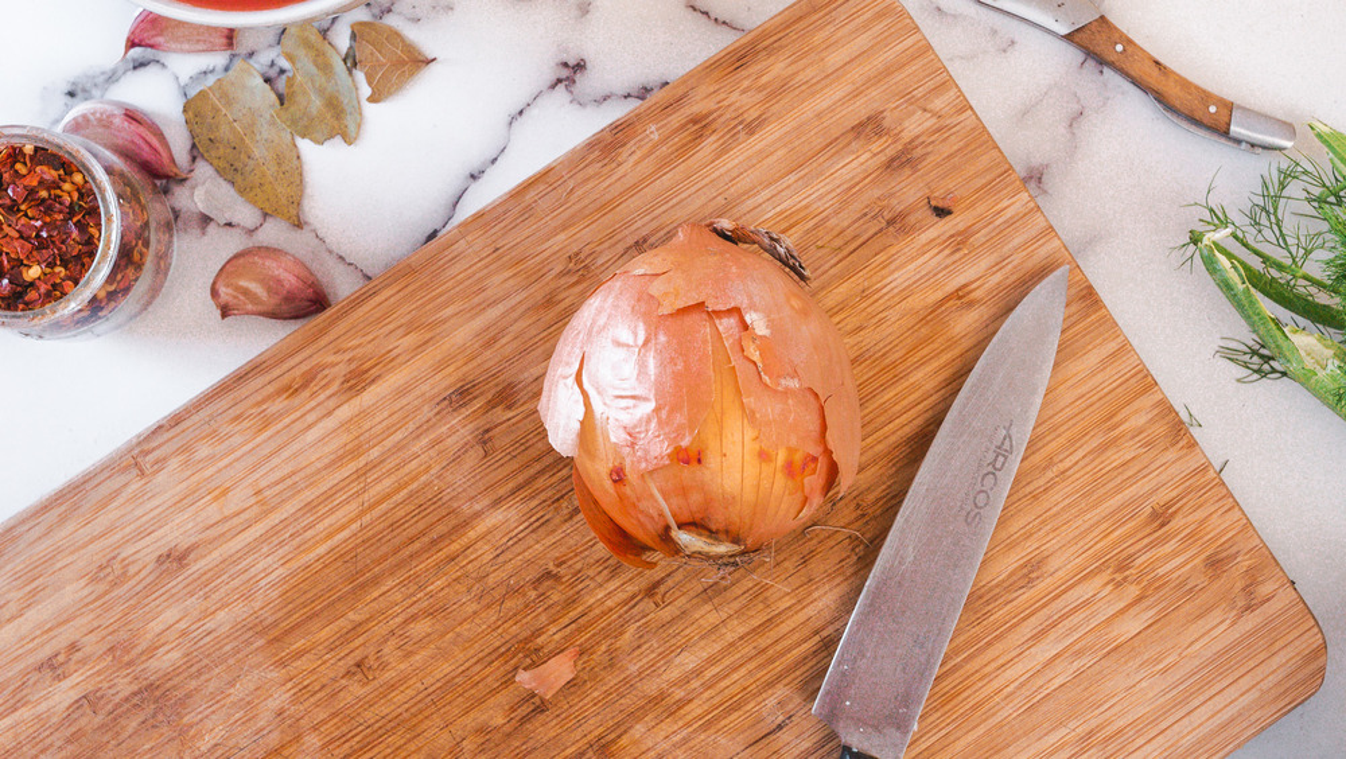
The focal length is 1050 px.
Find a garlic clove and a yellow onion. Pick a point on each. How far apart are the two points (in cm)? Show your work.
Garlic clove: pixel (124, 135), depth ~ 30.8 cm
Yellow onion: pixel (703, 400), depth ~ 22.7 cm
Offset in the image plane ~ 18.5 cm
Depth offset = 30.8 - 22.7 = 8.1 cm
Distance = sqrt(offset in the image plane**2 + depth offset**2) = sqrt(18.5**2 + 8.1**2) = 20.2 cm
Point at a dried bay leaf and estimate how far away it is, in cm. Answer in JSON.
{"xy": [248, 140], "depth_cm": 31.1}
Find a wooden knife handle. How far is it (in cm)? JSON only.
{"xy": [1151, 74], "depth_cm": 30.5}
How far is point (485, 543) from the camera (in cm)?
28.6
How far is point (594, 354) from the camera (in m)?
0.235
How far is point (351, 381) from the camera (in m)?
0.290
